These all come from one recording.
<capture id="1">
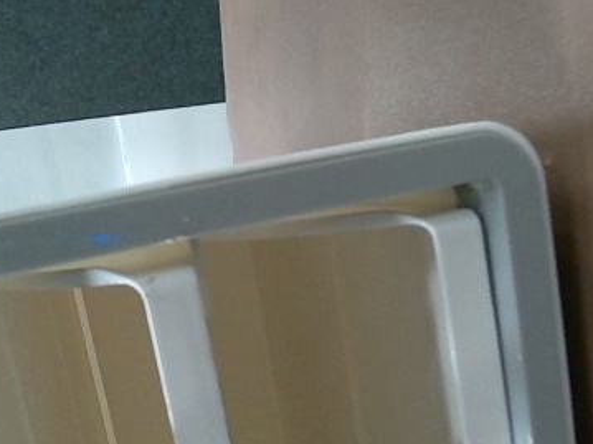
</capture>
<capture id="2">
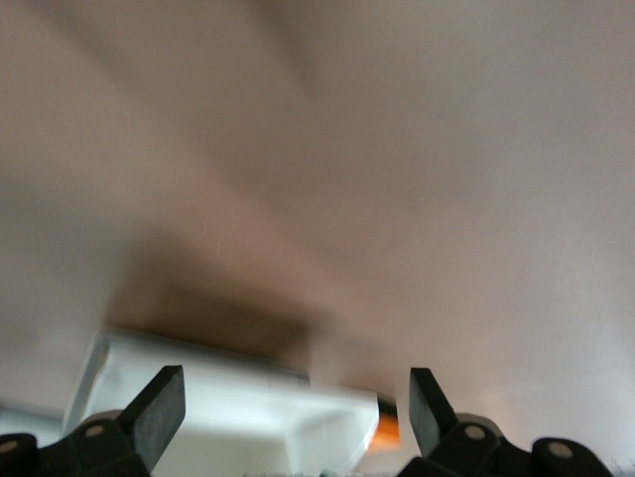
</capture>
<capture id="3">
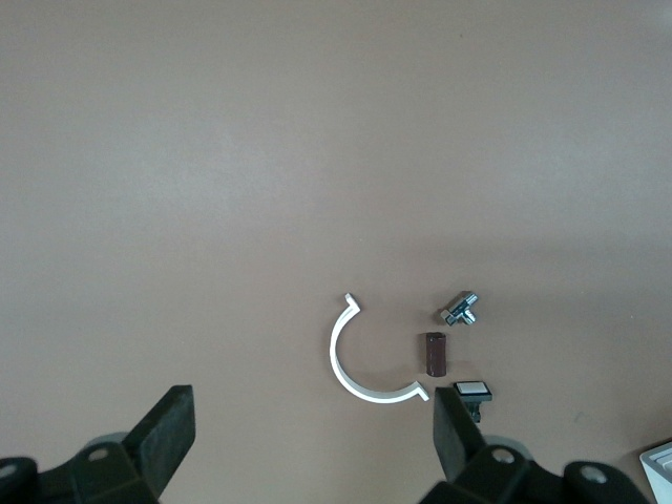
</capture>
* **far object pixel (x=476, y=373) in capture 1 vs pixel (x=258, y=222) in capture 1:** Pixel (x=476, y=373) in capture 1.
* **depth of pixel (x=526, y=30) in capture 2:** 0.183 metres.
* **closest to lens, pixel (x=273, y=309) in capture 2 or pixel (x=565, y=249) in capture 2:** Pixel (x=565, y=249) in capture 2.
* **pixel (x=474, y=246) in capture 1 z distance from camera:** 0.149 metres.
